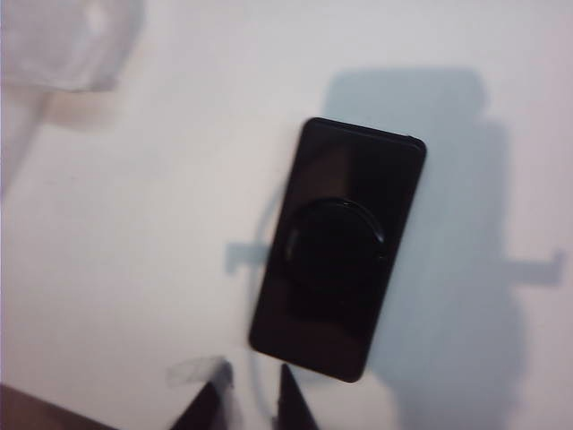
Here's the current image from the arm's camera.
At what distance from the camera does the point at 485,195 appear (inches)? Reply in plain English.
I'd estimate 8.9 inches.
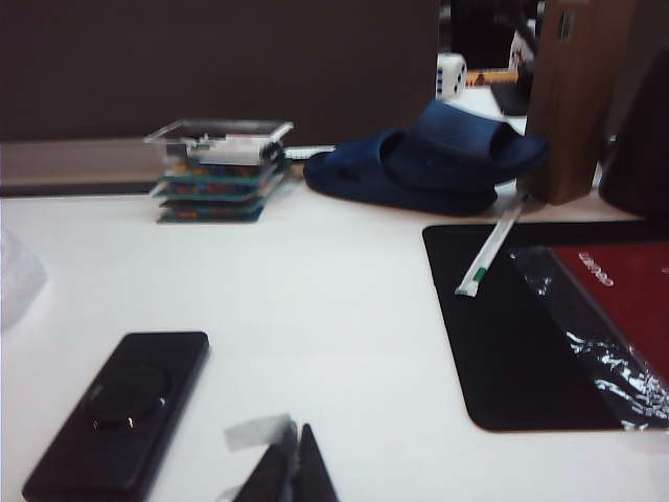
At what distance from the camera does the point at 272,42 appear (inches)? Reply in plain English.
I'd estimate 27.3 inches.
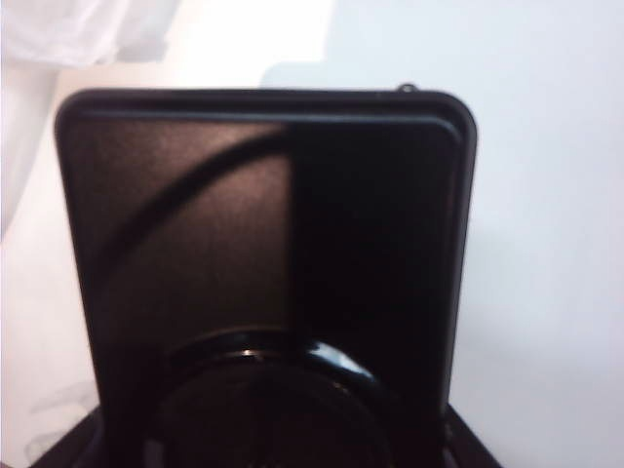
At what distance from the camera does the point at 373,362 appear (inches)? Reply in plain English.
I'd estimate 3.1 inches.
